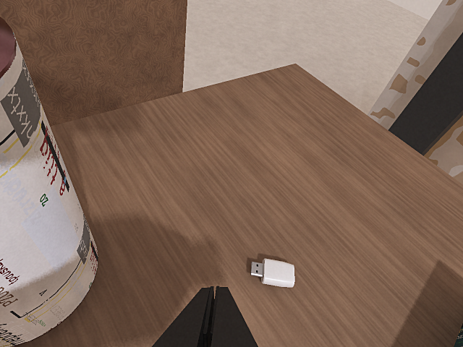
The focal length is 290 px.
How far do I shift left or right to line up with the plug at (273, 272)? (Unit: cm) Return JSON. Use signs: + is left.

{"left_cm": -2.9}

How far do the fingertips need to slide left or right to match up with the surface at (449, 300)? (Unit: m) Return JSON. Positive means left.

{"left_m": -0.139}

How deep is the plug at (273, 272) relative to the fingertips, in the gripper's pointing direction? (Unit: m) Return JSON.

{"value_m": 0.044}

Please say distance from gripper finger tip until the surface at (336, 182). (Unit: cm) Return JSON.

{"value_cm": 14.8}

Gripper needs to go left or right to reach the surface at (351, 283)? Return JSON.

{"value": "right"}

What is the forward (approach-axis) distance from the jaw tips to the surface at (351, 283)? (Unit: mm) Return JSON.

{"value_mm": 55}

